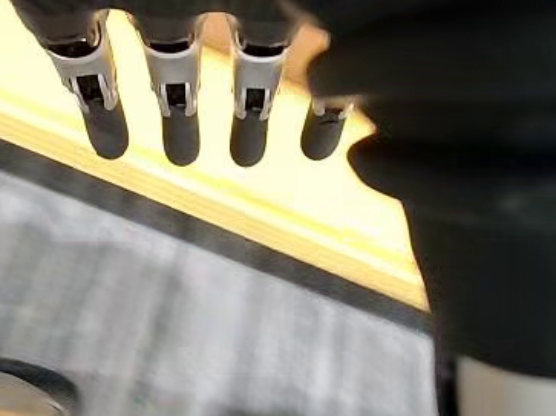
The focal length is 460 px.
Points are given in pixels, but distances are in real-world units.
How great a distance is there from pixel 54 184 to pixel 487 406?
0.54 m

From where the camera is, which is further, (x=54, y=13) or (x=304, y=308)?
(x=304, y=308)

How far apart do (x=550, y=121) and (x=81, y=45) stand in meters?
0.09

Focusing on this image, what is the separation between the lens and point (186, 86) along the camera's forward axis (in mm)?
136

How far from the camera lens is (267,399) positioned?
551mm

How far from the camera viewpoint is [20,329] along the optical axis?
452mm

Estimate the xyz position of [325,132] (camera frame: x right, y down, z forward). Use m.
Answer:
(0.014, -0.023, 0.149)

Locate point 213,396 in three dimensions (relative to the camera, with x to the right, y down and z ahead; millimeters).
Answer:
(-75, 222, 524)

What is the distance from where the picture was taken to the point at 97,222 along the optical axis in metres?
0.53

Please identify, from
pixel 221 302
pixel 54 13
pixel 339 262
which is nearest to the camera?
pixel 54 13

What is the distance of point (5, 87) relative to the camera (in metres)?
0.33

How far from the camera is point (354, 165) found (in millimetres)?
70

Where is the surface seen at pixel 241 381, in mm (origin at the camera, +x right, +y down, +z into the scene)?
(-44, 209, 544)

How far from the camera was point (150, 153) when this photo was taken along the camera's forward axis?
1.220ft

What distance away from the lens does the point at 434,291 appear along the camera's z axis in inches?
2.62

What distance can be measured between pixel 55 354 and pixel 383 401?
0.42 metres

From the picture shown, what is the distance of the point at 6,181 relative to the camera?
495mm

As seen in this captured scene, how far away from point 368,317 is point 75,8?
0.62 meters

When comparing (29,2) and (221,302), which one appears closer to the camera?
(29,2)

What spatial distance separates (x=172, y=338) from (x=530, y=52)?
1.724 ft

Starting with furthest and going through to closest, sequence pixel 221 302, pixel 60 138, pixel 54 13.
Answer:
pixel 221 302 > pixel 60 138 > pixel 54 13

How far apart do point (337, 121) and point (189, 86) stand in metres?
0.05
